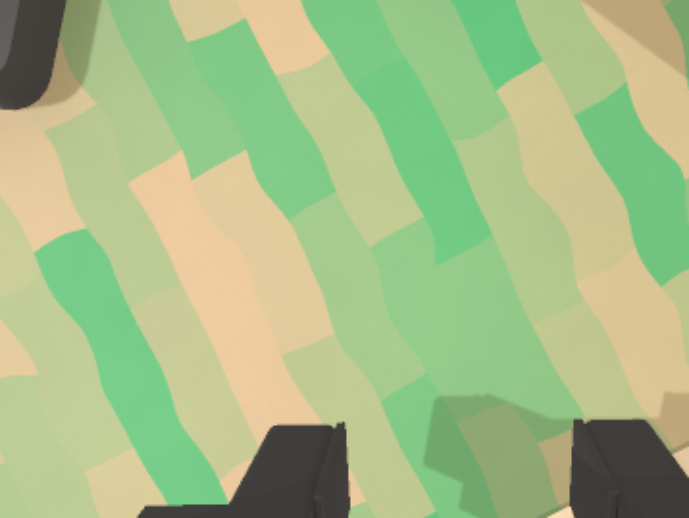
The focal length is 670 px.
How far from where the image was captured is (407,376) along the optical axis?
180 mm

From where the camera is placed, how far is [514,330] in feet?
0.579

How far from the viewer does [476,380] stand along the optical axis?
177 mm

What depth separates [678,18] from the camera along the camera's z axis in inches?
7.00

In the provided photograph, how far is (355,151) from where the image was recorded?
0.188 meters

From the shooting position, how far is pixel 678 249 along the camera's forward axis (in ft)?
0.563

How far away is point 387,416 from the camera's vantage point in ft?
0.590

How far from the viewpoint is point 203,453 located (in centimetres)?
18.7

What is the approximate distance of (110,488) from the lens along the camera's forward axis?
7.48 inches
